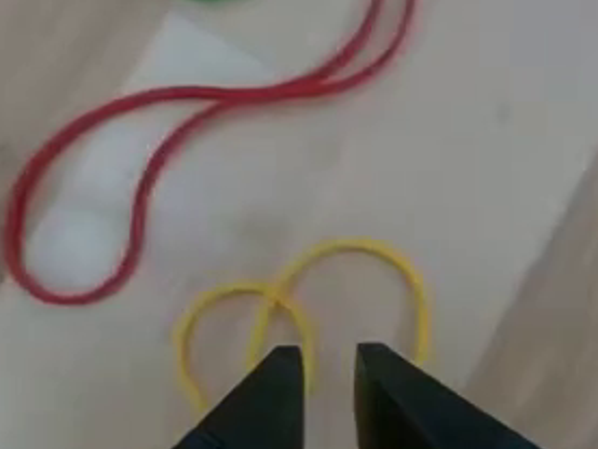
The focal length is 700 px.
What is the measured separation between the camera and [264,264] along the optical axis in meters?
0.136

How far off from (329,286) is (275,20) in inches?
2.14

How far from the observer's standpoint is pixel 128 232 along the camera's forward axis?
0.137 metres

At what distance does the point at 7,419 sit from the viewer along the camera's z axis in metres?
0.132

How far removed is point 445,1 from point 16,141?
0.297 feet

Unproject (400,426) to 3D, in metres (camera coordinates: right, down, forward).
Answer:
(0.012, 0.024, 0.082)

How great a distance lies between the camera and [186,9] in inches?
5.60

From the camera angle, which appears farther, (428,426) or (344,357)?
(344,357)

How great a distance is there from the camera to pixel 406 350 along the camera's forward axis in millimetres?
134

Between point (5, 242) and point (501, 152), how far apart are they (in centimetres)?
9.9

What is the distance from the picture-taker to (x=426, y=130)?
13.9 centimetres

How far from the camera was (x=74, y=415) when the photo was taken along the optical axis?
0.434ft

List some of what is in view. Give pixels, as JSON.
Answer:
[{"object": "yellow band", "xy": [311, 301]}]

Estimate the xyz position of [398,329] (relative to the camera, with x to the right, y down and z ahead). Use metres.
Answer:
(0.019, 0.020, 0.135)

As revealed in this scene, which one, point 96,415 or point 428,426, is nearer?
point 428,426

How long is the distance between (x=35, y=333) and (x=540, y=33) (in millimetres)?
116

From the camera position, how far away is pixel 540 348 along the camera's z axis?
0.134 metres
